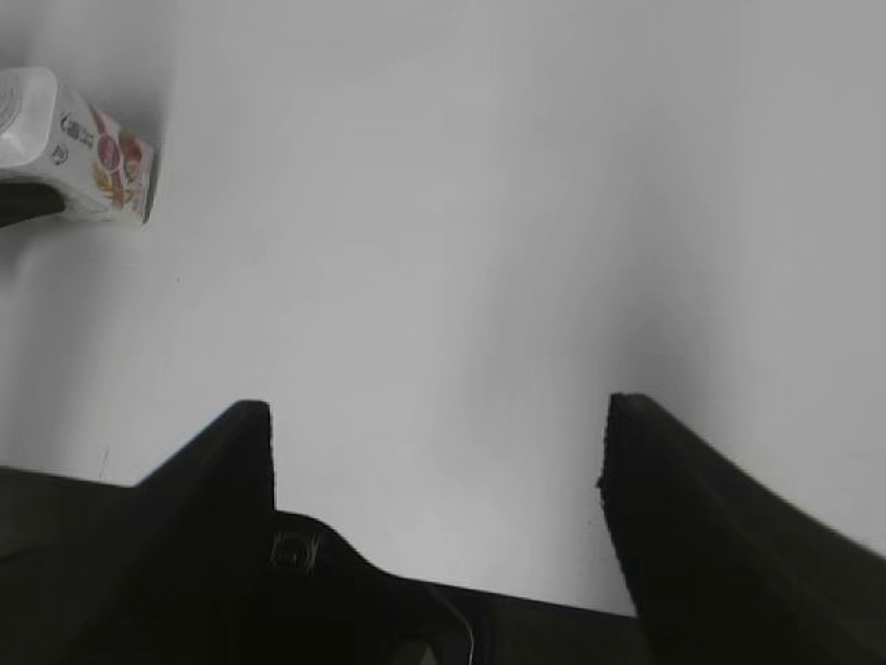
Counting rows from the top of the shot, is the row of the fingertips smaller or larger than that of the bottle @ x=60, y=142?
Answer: larger
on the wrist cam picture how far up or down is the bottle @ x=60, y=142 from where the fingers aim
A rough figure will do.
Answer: 5 mm up
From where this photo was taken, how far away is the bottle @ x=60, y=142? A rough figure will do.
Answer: 350 mm
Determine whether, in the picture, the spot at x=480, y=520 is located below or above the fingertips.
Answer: below
